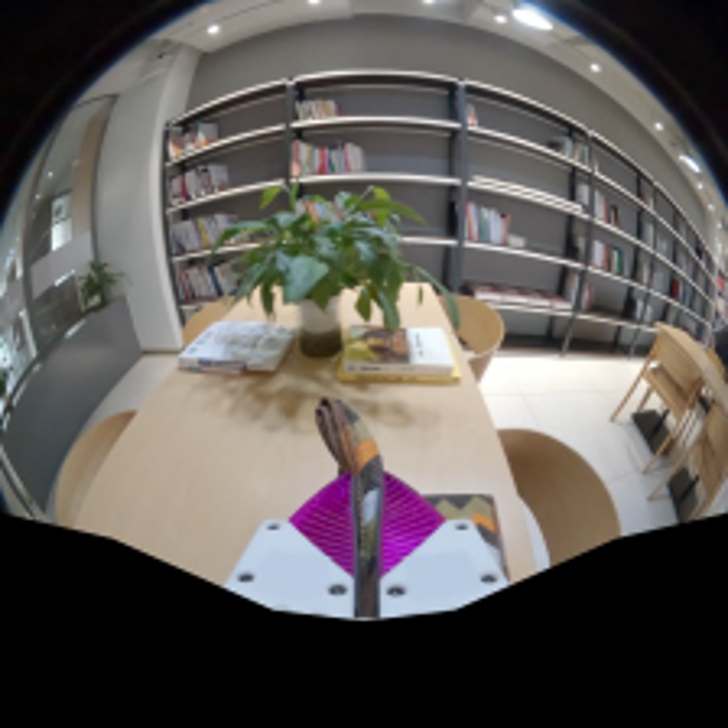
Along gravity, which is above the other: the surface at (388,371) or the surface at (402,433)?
The surface at (388,371) is higher.
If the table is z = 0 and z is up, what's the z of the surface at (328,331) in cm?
Its height is 6cm.
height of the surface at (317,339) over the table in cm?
Its height is 4cm.
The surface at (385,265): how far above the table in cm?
Its height is 23cm.
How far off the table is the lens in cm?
It's 32cm up.
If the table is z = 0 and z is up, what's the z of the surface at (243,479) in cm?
It's 0cm up.
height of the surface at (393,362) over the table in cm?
It's 4cm up.
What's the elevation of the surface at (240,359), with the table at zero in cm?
Its height is 3cm.
